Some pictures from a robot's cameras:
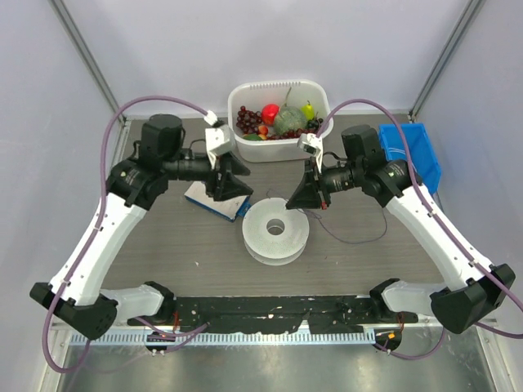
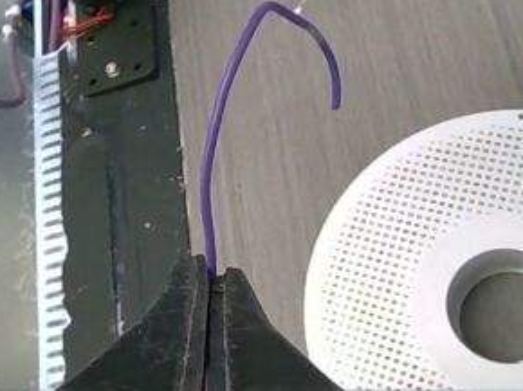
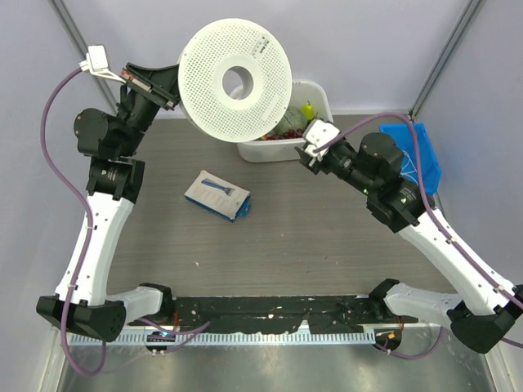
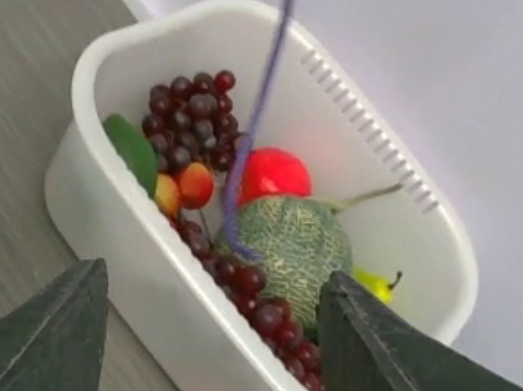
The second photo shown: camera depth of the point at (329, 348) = 14.3 inches
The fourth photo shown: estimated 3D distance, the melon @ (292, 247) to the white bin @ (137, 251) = 5.0 inches
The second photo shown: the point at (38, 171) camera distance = 21.7 inches
